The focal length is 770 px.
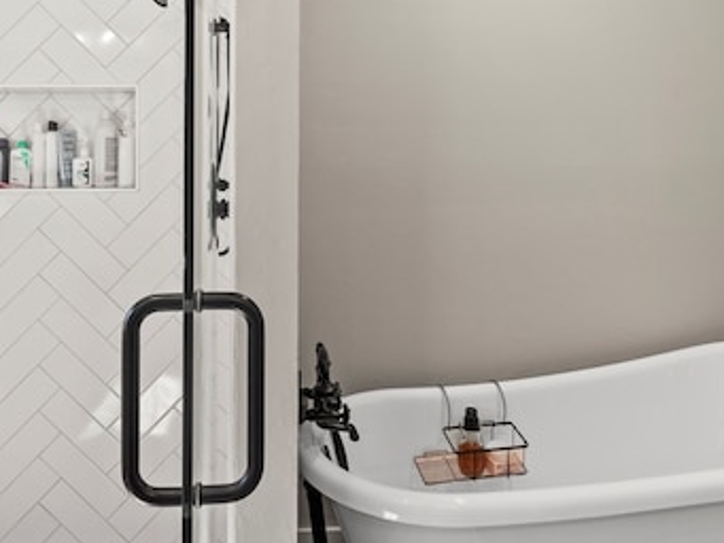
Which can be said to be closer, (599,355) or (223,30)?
(223,30)

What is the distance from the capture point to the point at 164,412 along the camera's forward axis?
7.76 feet

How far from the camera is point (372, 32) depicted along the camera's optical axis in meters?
2.39

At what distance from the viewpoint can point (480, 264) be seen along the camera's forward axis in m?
2.52

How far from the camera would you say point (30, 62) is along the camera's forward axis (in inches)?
86.5

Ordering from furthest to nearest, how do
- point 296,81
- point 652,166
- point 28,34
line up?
1. point 652,166
2. point 28,34
3. point 296,81

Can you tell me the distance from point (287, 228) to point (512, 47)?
1.28m

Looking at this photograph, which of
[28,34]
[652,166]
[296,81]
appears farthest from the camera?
[652,166]

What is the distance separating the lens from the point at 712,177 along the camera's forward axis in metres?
2.62

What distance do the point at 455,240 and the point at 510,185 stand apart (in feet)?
0.83

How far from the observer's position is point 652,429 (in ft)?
8.08

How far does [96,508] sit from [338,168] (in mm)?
1277

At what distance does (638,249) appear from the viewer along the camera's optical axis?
8.53ft

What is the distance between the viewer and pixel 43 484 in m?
2.29

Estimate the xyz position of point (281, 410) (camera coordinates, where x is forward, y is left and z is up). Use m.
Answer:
(1.59, 0.17, -0.28)

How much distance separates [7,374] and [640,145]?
2.12 metres

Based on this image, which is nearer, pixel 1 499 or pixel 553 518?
pixel 553 518

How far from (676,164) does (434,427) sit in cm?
118

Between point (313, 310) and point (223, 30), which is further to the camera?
point (313, 310)

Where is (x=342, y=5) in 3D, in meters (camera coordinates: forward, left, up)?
(2.36, 0.06, 0.84)

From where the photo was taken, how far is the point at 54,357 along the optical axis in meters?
2.30

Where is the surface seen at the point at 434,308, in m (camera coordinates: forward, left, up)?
(2.50, -0.22, -0.11)

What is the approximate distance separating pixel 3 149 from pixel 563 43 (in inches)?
70.3
